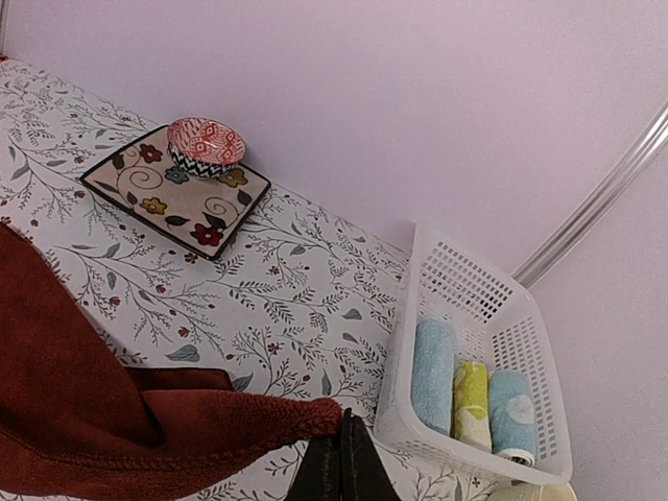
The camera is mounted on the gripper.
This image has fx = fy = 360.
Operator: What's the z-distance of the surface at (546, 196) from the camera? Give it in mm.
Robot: 532 mm, roughly.
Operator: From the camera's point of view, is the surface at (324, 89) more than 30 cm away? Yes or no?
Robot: Yes
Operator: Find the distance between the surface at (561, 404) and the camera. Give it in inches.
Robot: Maybe 14.4 in.
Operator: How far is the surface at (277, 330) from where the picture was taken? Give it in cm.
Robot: About 38.5 cm from the camera.
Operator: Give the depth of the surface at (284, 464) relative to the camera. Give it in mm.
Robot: It's 279 mm away.
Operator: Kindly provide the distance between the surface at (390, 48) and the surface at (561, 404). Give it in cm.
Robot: I get 52.8 cm.
